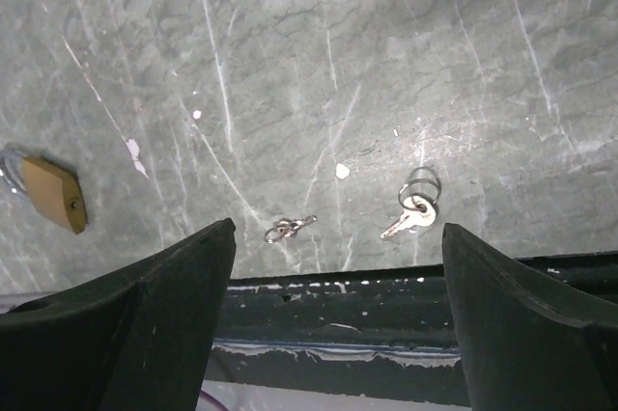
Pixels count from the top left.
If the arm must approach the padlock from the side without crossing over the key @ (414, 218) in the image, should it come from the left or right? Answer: left
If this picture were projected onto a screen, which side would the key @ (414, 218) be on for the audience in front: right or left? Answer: right
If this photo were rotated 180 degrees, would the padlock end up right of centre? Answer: yes
